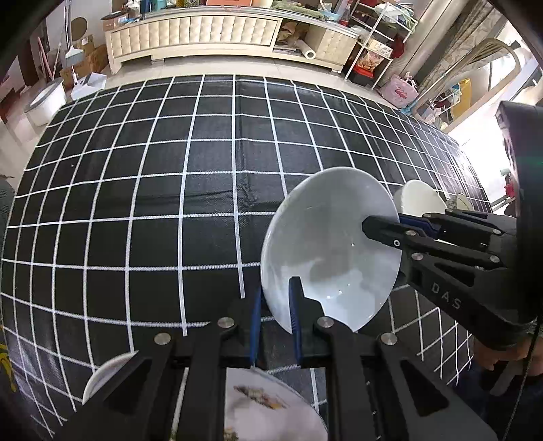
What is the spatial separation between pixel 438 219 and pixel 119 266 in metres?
0.249

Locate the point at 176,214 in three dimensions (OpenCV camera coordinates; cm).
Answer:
(-8.3, -1.1, 16.3)

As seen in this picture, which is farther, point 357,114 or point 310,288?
point 357,114

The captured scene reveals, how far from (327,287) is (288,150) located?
0.151 m

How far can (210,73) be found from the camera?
34.67 inches

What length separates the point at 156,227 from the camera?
0.507 ft

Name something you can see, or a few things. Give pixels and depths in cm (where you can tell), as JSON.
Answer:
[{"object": "large white bowl", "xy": [326, 244], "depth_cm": 14.3}, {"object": "decorated plate", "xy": [268, 410]}, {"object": "black checked tablecloth", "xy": [170, 190], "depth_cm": 16.9}]

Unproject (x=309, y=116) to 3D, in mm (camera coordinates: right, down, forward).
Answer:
(47, -152, 254)

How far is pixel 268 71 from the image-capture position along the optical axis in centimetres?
99.5

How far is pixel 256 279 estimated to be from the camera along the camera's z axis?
6.34 inches

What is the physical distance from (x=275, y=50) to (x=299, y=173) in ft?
4.476

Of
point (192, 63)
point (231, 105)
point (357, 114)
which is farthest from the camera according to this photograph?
point (192, 63)

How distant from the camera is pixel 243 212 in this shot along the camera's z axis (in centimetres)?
17.8

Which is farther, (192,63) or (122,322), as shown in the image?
(192,63)

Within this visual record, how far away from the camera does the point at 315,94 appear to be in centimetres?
28.3

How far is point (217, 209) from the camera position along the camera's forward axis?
17.4 cm

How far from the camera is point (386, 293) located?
0.126m

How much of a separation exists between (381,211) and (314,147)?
0.133 m
